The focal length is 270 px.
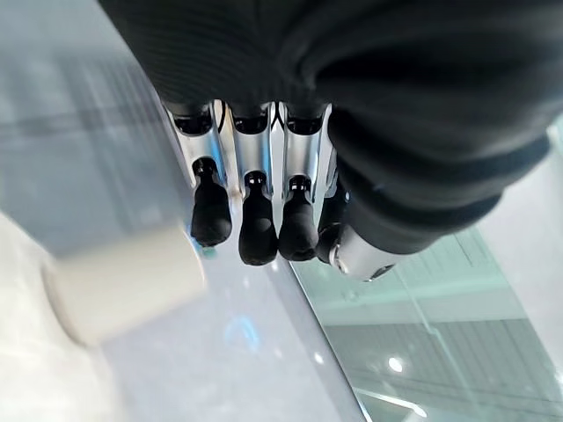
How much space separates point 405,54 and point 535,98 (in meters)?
0.019

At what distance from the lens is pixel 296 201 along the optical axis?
0.436 ft

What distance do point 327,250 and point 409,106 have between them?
3.17 inches

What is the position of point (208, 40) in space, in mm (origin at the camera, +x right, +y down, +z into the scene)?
(-15, -36, 54)

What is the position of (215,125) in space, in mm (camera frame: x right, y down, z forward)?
(-28, -40, 109)

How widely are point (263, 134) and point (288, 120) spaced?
15mm

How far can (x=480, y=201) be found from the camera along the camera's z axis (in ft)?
0.200

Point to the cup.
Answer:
(123,281)

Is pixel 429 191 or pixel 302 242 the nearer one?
pixel 429 191

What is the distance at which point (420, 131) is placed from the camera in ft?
0.169

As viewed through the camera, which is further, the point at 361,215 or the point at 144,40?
the point at 361,215

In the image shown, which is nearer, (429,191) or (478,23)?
(478,23)

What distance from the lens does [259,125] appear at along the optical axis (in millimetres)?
109

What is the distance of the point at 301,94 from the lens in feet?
0.219

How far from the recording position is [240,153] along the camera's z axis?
0.395 ft

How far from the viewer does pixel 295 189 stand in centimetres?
13.5

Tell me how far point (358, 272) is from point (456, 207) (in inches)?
2.01

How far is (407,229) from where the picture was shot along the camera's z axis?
7.1 cm
